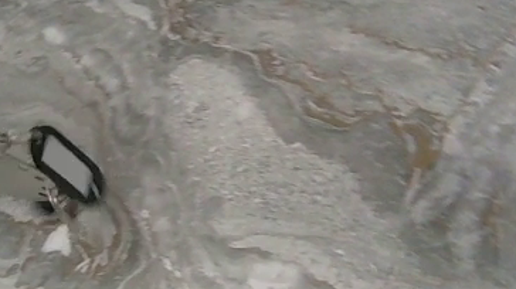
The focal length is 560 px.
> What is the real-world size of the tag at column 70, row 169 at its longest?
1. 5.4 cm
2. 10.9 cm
1
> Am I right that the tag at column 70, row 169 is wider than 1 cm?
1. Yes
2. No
1
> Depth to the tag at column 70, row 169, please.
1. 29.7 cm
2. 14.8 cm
1
